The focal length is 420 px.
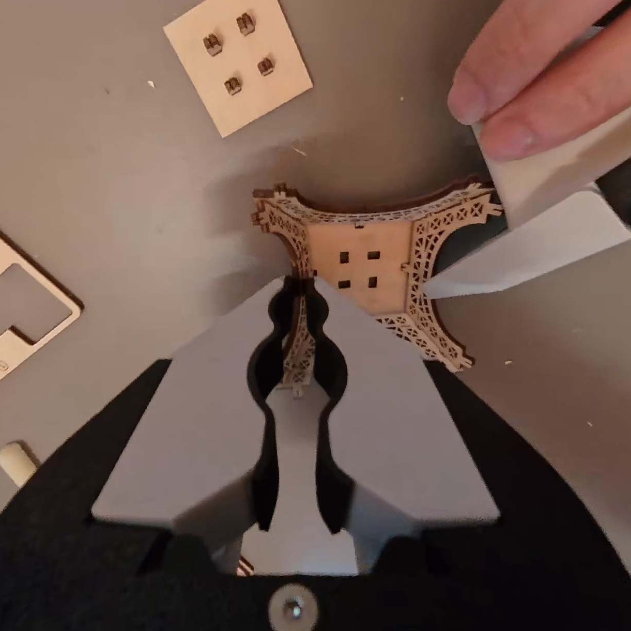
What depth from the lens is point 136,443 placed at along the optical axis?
7.4cm

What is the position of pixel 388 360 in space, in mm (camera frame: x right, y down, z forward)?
(17, 11, 97)

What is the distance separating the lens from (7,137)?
127 mm

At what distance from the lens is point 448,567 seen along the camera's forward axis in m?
0.058

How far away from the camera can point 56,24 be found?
0.380 feet

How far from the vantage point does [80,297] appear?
0.504 ft

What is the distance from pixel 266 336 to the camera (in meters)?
0.103

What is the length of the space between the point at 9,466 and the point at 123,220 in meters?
0.128

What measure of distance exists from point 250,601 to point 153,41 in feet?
0.457

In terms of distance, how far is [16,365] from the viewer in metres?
0.164

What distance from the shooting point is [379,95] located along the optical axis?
0.133m

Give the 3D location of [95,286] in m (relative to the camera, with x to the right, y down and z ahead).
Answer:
(-0.083, -0.011, 0.152)

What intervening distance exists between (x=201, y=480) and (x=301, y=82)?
11.4 cm

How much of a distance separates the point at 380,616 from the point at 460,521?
0.022 m

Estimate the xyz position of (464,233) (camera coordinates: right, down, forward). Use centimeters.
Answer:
(5.2, -2.8, 15.0)

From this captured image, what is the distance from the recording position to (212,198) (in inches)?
5.60
